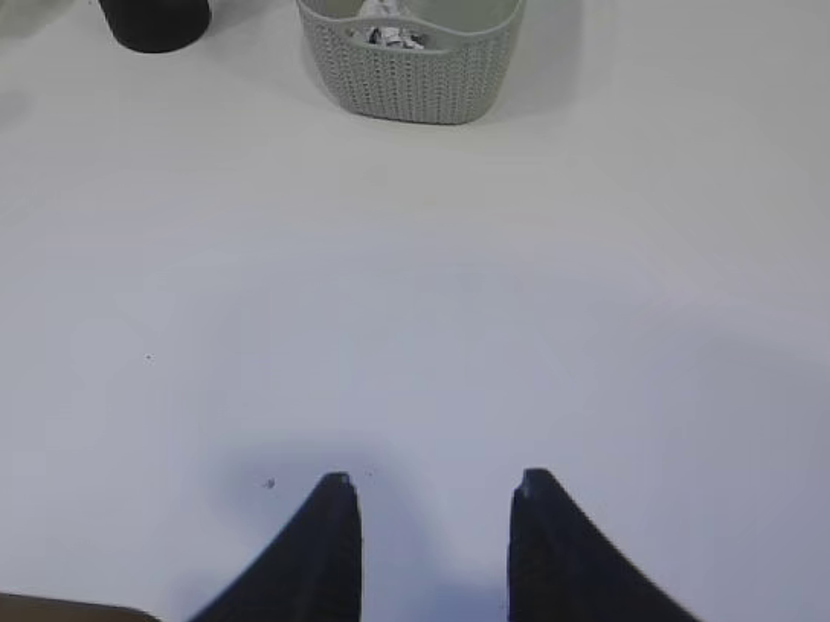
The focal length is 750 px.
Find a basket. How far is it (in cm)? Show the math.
Position in the image: (447, 83)
Endpoints: (316, 62), (508, 62)
Size in the image = 508 − 316 = 192 px
Physical size ≈ 13.2 cm
Depth = focal length × physical size / size in the image = 750 × 13.2 / 192 = 51.6 cm
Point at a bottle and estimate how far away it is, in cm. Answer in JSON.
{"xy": [147, 26], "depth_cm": 56.9}
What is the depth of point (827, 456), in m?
0.429
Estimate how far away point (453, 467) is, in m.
0.426
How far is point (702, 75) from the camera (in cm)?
57.9
